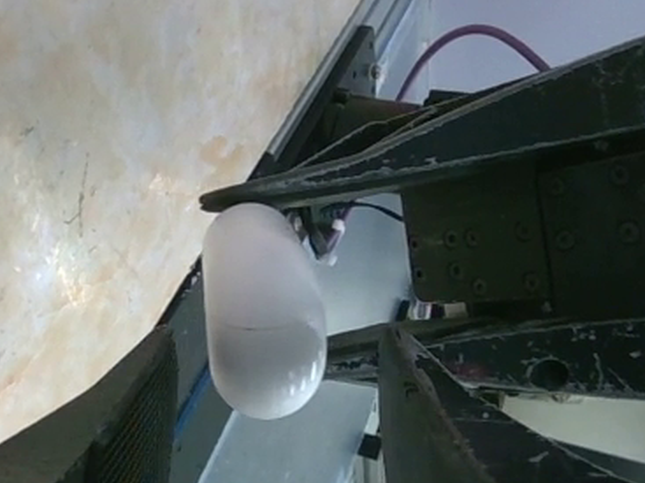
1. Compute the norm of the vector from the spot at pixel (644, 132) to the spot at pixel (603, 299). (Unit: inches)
1.7 inches
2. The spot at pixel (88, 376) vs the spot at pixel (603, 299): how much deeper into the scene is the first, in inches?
4.2 inches
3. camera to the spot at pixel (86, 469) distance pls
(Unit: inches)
3.2 inches
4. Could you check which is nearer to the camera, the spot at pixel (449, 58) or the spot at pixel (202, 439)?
The spot at pixel (202, 439)
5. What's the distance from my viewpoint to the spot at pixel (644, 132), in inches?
7.7 inches
